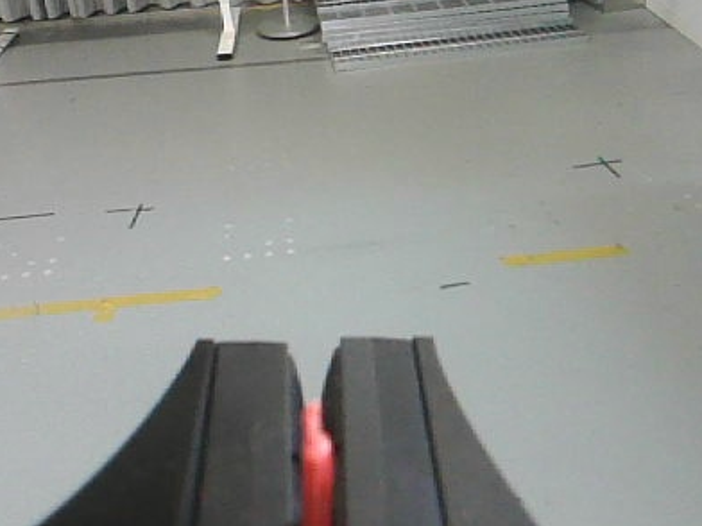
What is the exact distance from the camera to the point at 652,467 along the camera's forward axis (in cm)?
148.4

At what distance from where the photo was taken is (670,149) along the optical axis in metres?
2.441

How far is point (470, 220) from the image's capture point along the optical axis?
86.19 inches

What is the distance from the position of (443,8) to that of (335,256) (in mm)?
1623

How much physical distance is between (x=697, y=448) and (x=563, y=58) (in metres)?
1.908

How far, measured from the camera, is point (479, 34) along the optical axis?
333.1cm

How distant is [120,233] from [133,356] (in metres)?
0.537

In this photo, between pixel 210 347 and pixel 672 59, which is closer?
pixel 210 347

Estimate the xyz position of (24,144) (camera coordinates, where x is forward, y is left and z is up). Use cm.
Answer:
(281.6, 106.1, 38.6)

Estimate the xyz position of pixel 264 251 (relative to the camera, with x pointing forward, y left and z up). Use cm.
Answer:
(213.9, 21.0, 2.8)

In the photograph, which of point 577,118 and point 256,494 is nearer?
point 256,494

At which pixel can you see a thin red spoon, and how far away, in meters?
(316, 492), 0.091 meters

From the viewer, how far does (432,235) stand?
7.029 feet

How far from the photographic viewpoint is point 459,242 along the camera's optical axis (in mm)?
2110

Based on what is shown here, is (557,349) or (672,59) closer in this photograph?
(557,349)

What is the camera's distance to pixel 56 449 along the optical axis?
1.613m

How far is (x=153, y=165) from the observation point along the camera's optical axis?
8.544 ft

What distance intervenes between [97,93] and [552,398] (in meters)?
2.171
